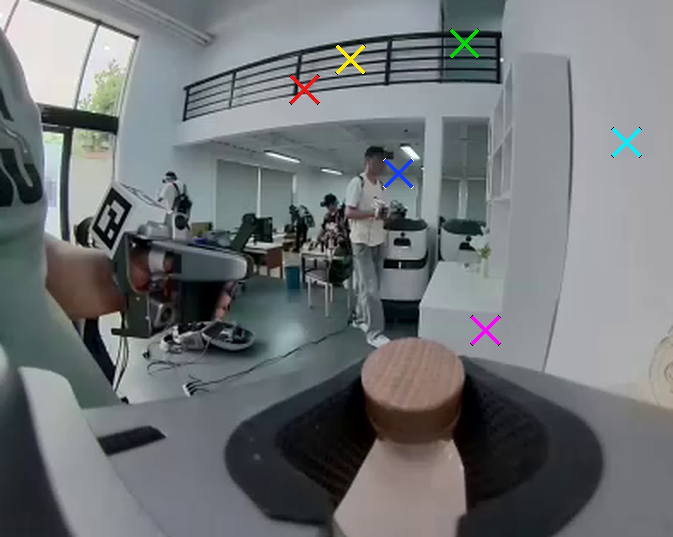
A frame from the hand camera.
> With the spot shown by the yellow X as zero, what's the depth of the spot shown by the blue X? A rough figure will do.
Just about 2.2 m.
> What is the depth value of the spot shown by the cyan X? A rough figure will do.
Around 0.4 m.
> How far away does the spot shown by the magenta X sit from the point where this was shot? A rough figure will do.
It's roughly 1.0 m from the lens.
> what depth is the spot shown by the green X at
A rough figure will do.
The depth is 2.5 m.
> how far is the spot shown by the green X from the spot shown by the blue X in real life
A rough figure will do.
~3.1 m
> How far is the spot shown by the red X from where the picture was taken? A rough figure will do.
Roughly 3.7 m from the viewpoint.
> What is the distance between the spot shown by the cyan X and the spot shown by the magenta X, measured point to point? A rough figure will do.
roughly 0.9 m
